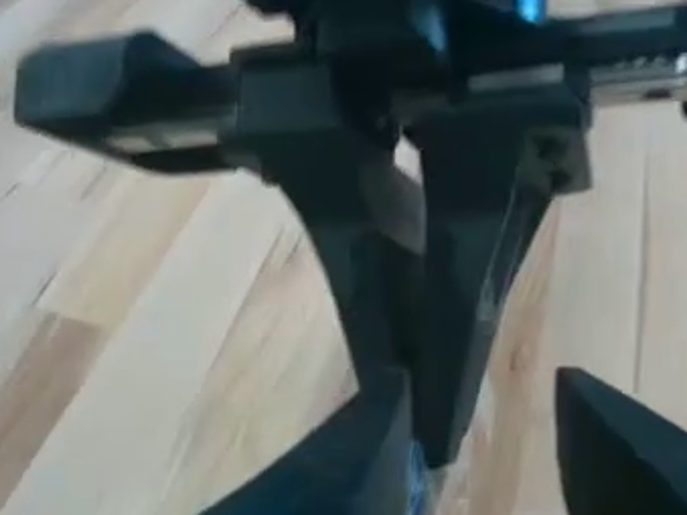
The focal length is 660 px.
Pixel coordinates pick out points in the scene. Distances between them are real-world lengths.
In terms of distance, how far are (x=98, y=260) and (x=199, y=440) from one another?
4.09 inches

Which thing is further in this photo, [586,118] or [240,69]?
[240,69]

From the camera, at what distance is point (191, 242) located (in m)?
0.321

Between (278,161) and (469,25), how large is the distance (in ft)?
0.154

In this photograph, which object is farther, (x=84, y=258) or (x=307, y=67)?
(x=84, y=258)

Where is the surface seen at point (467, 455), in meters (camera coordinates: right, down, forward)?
(0.049, 0.078, 0.253)

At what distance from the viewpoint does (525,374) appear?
275mm

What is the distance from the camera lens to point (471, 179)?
0.415 feet

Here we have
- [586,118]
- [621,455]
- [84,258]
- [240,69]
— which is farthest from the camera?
[84,258]

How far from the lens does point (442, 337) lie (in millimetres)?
132

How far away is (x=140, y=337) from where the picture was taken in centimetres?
28.8

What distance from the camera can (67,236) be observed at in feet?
1.057

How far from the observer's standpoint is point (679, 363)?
0.277 metres

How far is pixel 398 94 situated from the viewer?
0.134 metres

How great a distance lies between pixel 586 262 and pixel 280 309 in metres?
0.150

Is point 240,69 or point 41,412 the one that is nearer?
point 240,69

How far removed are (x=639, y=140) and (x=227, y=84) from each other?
0.975ft

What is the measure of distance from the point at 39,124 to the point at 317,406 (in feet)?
0.497

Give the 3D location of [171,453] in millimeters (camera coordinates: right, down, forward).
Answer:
(-64, 74, 256)

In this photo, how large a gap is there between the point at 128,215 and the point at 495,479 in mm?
210

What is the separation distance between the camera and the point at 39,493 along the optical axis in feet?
0.810

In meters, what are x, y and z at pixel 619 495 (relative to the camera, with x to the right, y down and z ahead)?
(0.033, 0.029, 0.074)

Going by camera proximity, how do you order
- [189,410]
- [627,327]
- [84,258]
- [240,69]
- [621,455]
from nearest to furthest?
[621,455] → [240,69] → [189,410] → [627,327] → [84,258]
